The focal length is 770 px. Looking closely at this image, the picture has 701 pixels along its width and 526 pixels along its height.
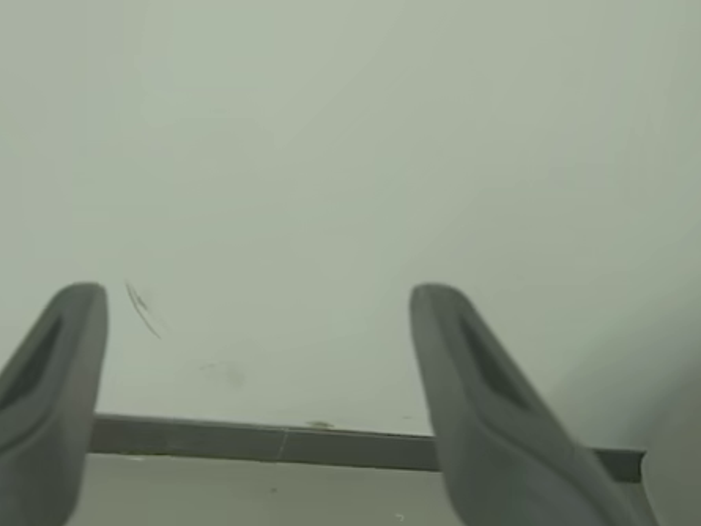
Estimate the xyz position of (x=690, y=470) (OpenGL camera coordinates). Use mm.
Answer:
(273, -167, -640)

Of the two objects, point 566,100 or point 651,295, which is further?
point 651,295

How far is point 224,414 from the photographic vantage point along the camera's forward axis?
0.704 m

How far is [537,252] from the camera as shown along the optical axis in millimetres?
662

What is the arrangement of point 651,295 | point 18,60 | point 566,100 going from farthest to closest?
point 651,295, point 566,100, point 18,60

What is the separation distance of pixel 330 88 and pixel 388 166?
8.0cm

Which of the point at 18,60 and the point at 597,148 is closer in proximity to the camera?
the point at 18,60

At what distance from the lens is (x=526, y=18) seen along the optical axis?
53.3 cm

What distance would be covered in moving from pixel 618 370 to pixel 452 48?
396 millimetres

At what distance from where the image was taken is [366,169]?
57.9 cm

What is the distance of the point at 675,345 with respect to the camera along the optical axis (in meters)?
0.765

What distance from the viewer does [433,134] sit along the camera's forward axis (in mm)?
573

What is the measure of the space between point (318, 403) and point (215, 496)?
0.127 metres

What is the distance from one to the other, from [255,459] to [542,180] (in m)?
0.373

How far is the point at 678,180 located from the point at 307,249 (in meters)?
0.305

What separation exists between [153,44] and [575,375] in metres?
0.508

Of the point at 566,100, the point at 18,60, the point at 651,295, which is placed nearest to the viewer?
the point at 18,60

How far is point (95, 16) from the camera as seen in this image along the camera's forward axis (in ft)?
1.550

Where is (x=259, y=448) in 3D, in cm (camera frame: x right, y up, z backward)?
(-8.6, -17.8, -73.3)

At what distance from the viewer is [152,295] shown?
0.608 metres

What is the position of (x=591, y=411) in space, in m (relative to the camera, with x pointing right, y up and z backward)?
(0.244, -0.151, -0.803)

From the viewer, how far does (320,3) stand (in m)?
0.498
